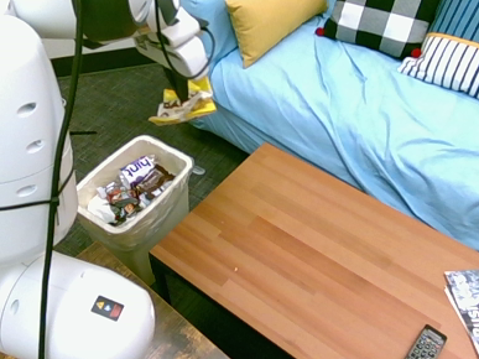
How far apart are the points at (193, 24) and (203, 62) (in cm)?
7.2
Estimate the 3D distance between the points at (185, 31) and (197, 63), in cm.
6.4
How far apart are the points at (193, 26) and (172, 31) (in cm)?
4.0
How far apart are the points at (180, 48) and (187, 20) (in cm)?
5.3
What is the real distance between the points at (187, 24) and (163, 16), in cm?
10.4
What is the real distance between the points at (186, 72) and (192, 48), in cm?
5.3
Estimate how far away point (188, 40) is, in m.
0.866
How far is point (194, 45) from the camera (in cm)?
87.0
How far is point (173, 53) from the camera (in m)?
0.902
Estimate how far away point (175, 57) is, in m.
0.903
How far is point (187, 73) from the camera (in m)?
0.905
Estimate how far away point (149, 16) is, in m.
0.752
